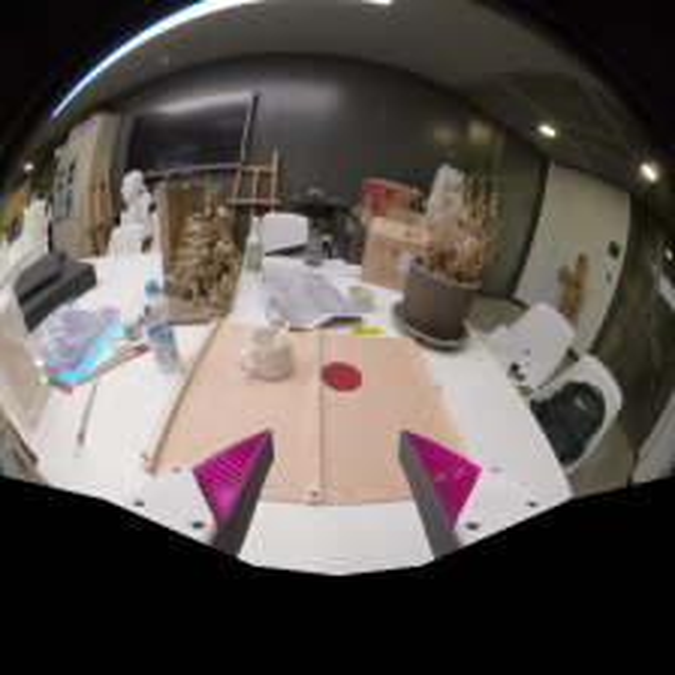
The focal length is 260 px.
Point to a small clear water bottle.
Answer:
(161, 326)

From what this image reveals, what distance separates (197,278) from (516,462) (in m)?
0.932

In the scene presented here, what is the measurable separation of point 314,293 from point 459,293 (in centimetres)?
46.8

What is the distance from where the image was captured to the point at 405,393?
56.9 cm

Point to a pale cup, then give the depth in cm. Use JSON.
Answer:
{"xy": [269, 354], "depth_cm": 49.6}

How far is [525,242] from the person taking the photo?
3034 mm

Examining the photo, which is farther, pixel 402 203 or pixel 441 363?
pixel 402 203

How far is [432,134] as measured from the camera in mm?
1999

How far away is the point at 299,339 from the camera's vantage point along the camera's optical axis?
2.208 ft

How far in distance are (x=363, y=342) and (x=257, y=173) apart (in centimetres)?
220.1

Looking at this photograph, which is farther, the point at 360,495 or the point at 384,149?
the point at 384,149

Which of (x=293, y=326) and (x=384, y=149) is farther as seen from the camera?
(x=384, y=149)

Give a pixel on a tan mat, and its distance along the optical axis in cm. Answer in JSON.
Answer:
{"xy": [317, 423], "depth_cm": 44.7}

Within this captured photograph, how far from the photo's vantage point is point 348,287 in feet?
3.293

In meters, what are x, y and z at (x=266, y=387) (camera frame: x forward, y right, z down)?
(0.516, -0.148, 0.104)

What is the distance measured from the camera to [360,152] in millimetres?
2089

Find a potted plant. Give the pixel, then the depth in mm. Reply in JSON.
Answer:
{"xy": [441, 296], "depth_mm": 671}

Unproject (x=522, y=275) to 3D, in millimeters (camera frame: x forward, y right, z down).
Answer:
(3378, 2945, -967)

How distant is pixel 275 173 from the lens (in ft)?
6.731

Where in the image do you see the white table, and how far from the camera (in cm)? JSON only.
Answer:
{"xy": [498, 453], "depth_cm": 44.2}

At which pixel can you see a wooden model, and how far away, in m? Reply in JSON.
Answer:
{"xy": [203, 257], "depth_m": 0.638}

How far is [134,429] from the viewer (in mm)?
351

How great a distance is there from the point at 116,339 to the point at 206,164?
2.200 metres
